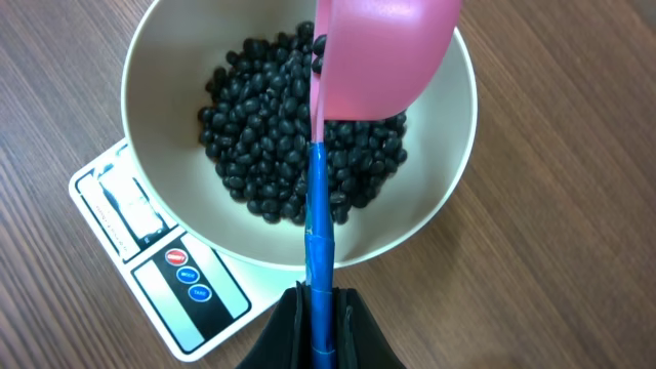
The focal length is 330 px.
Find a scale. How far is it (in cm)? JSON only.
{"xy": [203, 292], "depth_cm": 21.7}
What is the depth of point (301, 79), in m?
0.20
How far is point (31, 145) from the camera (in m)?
0.24
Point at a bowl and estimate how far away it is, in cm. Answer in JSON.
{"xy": [190, 31], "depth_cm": 17.9}
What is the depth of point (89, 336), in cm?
22.8
